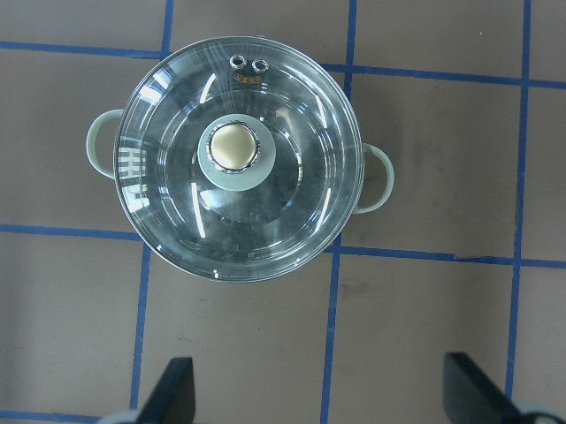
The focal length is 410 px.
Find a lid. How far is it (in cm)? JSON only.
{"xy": [239, 156], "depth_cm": 33.5}
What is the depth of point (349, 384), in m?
0.524
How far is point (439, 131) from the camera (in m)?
0.535
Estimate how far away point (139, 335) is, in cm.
52.3
